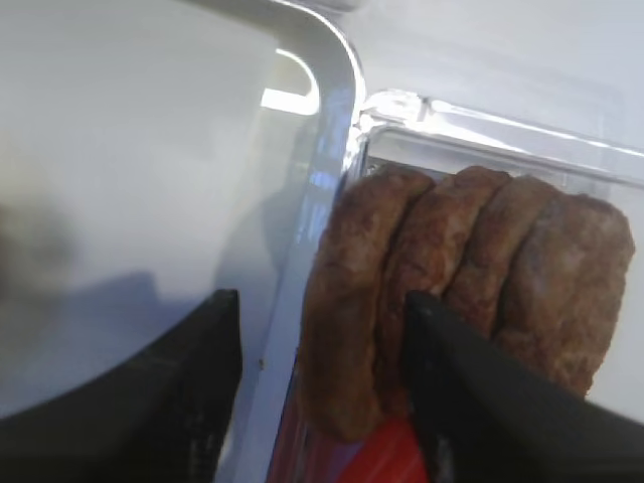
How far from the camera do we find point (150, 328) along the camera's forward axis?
186 millimetres

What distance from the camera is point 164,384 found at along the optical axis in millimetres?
74

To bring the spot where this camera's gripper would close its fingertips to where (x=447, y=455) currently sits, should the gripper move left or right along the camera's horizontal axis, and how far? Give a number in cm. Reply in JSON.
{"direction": "right", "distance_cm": 2.2}

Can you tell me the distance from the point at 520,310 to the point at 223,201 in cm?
11.0

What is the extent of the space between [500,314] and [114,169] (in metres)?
0.141

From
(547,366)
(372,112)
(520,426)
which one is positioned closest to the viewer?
(520,426)

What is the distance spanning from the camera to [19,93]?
0.169 meters

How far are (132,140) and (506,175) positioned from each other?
134 millimetres

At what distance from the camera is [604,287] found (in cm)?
18.3

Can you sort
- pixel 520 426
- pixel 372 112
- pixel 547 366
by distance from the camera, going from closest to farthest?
1. pixel 520 426
2. pixel 547 366
3. pixel 372 112

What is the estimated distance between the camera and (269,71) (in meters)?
0.183

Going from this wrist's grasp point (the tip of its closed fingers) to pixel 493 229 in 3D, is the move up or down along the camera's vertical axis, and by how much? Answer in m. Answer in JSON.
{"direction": "up", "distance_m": 0.024}

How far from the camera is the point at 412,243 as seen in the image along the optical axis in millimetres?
153

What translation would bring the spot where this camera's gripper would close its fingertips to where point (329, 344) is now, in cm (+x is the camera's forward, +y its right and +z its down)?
(1.5, 0.2, 0.8)

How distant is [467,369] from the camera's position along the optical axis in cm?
8.1

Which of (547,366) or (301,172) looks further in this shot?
(301,172)

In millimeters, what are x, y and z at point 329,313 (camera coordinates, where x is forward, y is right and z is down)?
(138, 1, 25)

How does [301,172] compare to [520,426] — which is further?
[301,172]

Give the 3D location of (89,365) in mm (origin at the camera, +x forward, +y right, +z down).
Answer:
(183, -87, 52)

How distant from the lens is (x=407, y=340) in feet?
0.377

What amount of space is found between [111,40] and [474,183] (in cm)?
13.5

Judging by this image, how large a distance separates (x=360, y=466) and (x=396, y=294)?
0.196 feet

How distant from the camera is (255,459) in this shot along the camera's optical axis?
19.7 centimetres

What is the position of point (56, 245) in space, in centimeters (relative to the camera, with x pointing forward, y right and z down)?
(17.7, -9.6, 0.7)

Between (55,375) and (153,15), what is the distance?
0.135m

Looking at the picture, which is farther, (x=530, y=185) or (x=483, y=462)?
(x=530, y=185)

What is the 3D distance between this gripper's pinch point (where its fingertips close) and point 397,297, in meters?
0.035
